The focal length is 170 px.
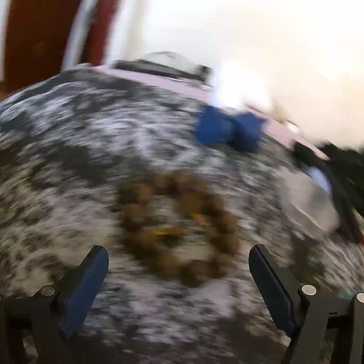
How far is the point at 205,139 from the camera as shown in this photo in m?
0.225

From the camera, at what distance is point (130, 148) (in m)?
0.184

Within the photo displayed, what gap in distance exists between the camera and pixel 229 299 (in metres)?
0.105

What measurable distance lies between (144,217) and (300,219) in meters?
0.180

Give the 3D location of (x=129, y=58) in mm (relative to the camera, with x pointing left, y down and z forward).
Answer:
(193, -470, 573)

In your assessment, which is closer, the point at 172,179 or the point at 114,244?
the point at 114,244

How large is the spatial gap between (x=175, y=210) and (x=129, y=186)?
41 mm

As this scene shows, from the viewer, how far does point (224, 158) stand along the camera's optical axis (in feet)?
0.754

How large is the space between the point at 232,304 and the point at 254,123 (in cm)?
21.7

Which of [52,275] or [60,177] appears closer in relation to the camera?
[52,275]

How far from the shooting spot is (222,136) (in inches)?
8.66

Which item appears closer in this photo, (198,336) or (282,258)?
(198,336)

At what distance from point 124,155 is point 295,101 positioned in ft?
1.891

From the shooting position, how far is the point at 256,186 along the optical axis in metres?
0.213

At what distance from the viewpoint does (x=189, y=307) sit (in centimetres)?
9.4

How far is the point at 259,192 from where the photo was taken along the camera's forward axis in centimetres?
20.5

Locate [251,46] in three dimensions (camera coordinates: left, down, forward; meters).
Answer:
(-0.219, -0.420, 0.435)
